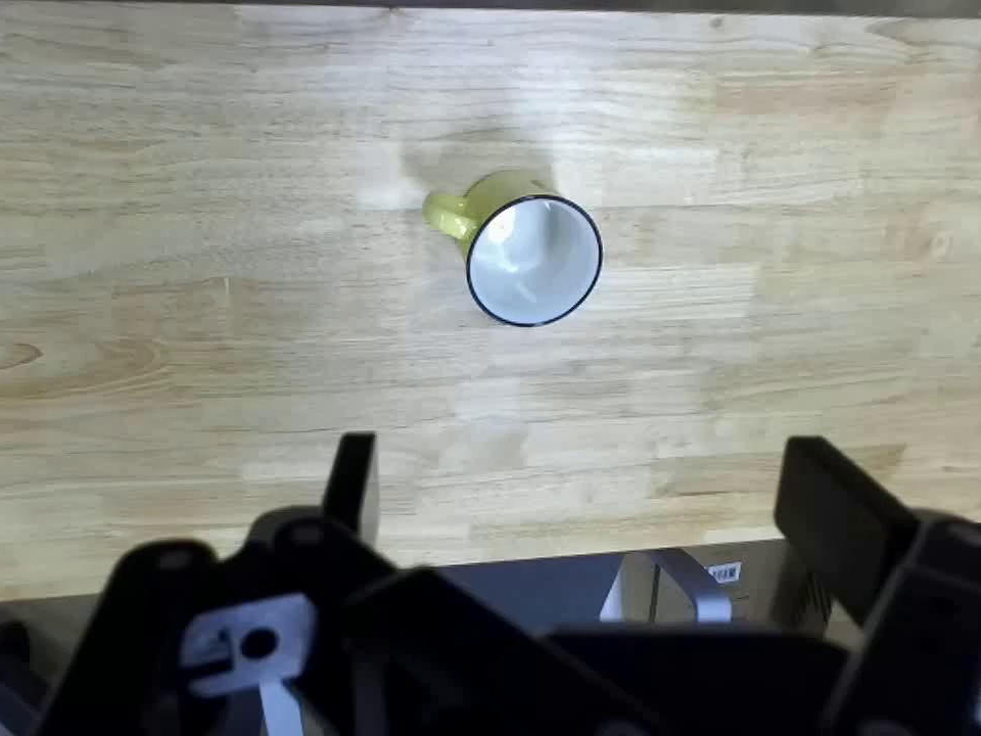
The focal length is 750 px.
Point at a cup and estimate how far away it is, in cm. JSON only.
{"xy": [526, 236], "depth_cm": 58.7}
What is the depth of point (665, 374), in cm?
68.5
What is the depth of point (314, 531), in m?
0.115
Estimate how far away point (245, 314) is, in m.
0.597
